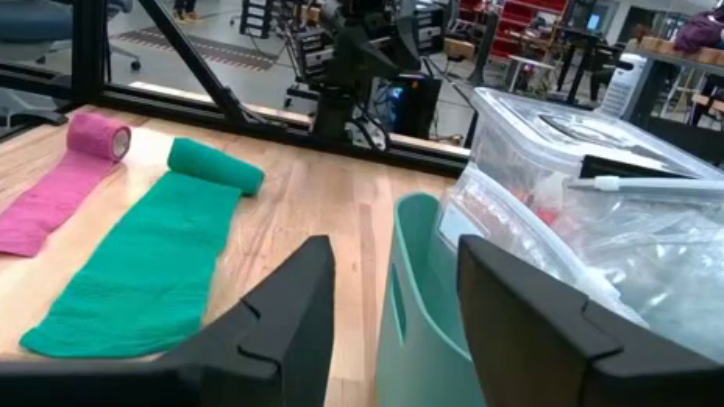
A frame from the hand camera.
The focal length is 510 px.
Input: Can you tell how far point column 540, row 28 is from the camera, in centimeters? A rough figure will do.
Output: ~450 centimeters
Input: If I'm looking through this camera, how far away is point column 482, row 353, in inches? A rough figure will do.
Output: ~4 inches
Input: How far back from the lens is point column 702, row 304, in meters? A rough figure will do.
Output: ~0.26 meters
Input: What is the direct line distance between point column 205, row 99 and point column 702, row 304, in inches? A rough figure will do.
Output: ~29 inches
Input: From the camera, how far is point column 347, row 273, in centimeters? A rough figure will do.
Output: ~45 centimeters
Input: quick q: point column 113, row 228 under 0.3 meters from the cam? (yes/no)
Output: no
